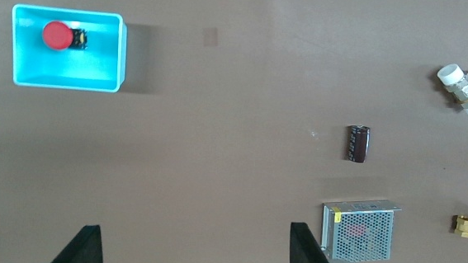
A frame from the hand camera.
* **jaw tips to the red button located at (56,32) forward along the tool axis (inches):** 11
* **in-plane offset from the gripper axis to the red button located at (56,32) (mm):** left 206, up 144
